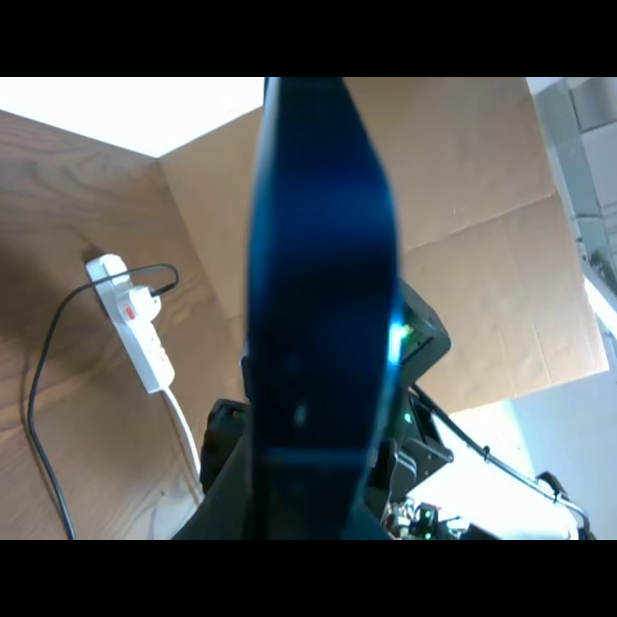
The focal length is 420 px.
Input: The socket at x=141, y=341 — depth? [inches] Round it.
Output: 23 inches
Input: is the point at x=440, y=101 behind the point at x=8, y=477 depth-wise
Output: yes
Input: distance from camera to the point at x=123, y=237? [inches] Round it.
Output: 27 inches
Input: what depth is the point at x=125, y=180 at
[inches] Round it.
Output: 30 inches
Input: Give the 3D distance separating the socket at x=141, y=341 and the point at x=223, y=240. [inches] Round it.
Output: 17 inches
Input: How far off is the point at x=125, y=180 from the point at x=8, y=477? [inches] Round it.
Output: 23 inches
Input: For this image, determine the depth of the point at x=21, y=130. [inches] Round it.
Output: 21 inches
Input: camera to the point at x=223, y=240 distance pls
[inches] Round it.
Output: 38 inches
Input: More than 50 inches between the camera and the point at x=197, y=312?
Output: no
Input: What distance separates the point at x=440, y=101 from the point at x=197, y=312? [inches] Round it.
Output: 26 inches
